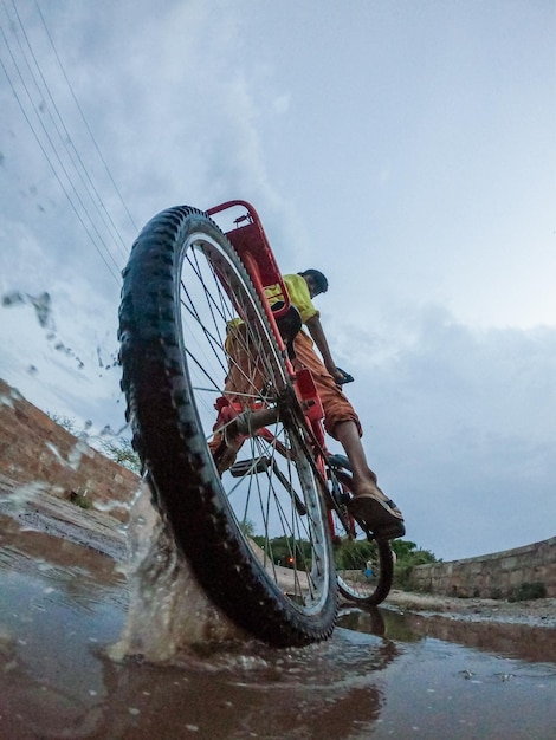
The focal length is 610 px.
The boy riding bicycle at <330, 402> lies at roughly 82 inches from the camera.
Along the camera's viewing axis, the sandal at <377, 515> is 73 inches out.
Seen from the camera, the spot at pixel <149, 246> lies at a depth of 49 inches.
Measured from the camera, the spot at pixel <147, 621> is 43 inches away.
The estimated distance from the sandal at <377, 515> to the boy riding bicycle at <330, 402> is 17 inches.
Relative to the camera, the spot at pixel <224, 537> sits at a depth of 43 inches.
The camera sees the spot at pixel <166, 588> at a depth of 45 inches.
